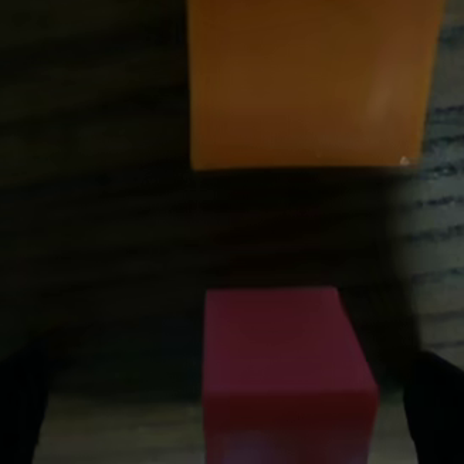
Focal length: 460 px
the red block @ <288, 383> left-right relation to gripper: Right
